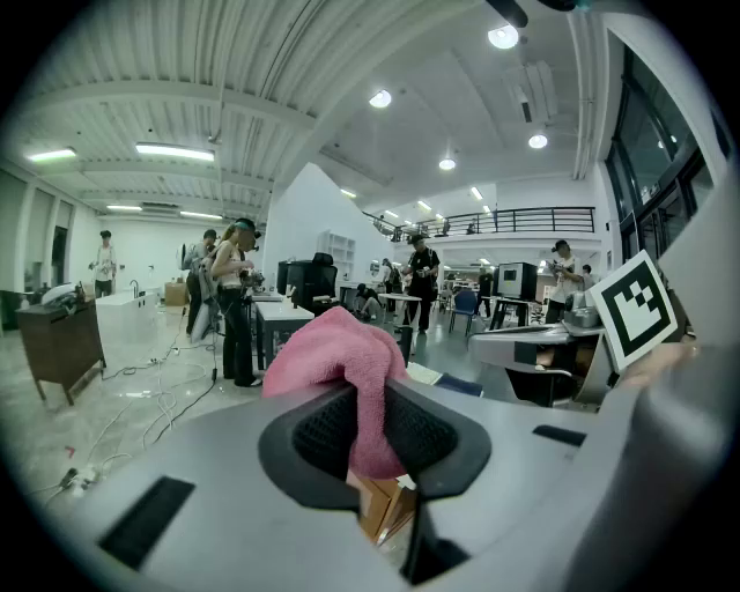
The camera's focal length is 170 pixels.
**is the camera less than 0.2 meters away from the spot at pixel (339, 385)**
yes

**If I'm looking through this camera, how far away is the cloth at (338, 356)? Use a full sentence.**
The camera's distance to the cloth at (338, 356) comes out to 0.098 meters.

**If I drew a straight line from the cloth at (338, 356) to the spot at pixel (308, 208), how long would it be? Use a full sentence.**
The estimated distance from the spot at pixel (308, 208) to the cloth at (338, 356) is 4.069 meters.

**Depth of the spot at pixel (511, 298) from the viewer? Use a full sentence.**
In camera coordinates, the spot at pixel (511, 298) has a depth of 1.990 meters.

**Between the spot at pixel (475, 339) and the spot at pixel (269, 161), which is at greater depth? Use a full sentence.**
Ranking the spot at pixel (475, 339) and the spot at pixel (269, 161) by depth, the farther comes out as the spot at pixel (269, 161).

**how far is the spot at pixel (475, 339) from the spot at pixel (317, 227) in real life
Use a full sentence.**
The real-world distance between the spot at pixel (317, 227) and the spot at pixel (475, 339) is approximately 4.072 meters.

